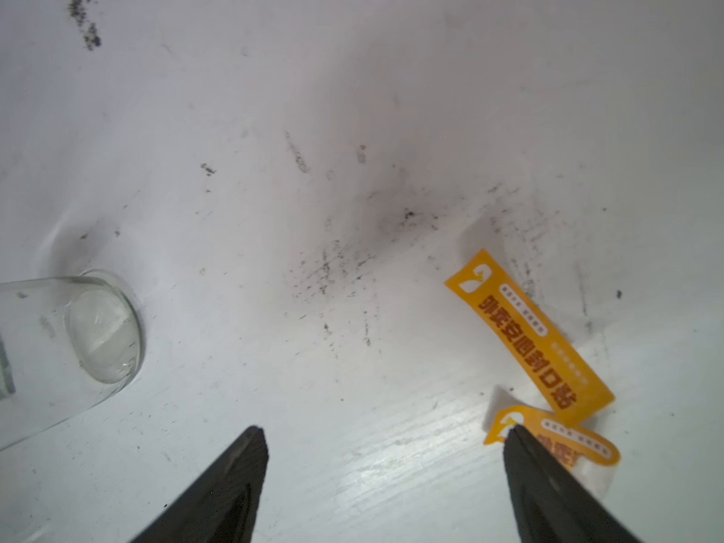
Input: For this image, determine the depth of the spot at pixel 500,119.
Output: Approximately 0.119 m.
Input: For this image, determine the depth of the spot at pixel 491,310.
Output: Approximately 0.128 m.
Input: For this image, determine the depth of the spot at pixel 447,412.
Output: Approximately 0.142 m.
